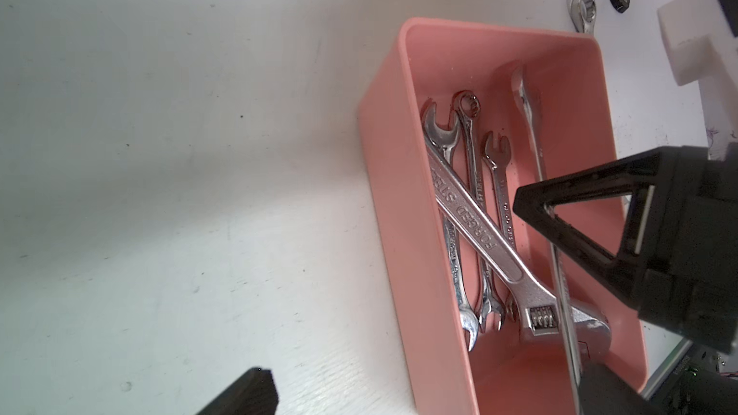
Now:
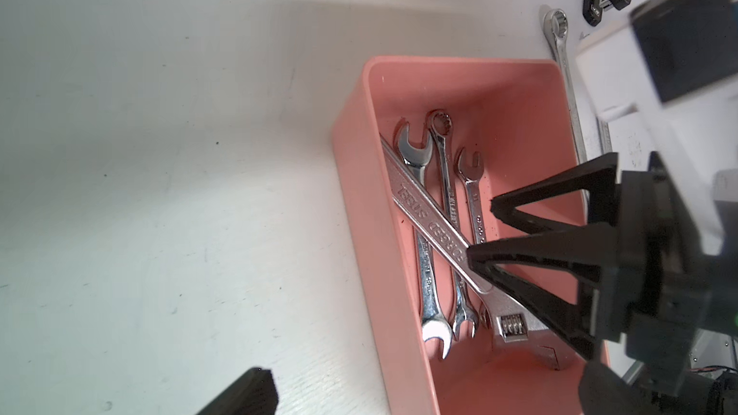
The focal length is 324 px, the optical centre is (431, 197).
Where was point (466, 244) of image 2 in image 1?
[495, 229]
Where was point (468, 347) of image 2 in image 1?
[494, 341]
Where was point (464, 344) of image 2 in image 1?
[490, 336]
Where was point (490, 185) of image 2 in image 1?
[517, 173]
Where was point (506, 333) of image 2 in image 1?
[536, 326]
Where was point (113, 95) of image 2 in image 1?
[137, 62]
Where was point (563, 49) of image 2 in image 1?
[590, 33]
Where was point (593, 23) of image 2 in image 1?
[620, 9]
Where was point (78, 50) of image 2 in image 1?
[102, 13]
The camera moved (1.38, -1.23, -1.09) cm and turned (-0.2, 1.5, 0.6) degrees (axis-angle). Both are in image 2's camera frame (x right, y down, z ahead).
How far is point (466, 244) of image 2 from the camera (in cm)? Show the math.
Same point in image 1: (495, 229)
Lens distortion: small
Without the rotation = (495, 229) rotated by (0.2, -1.5, -0.6) degrees = (487, 227)
Disparity in x = 487 - 466 = 21 px
Pixels from centre = 487 - 431 = 56 px
Depth = (focal length × move right - pixels from centre × move ahead) / disparity = (324 × 1.38 - 56 × (-1.09)) / 21 = (447.12 - (-61.04)) / 21 = 508.16 / 21 = 24.2 cm
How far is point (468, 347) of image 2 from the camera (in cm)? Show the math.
Same point in image 1: (494, 341)
Lens distortion: small, but non-square pixels can throw off triangulation
Estimated depth ≈ 27.5 cm
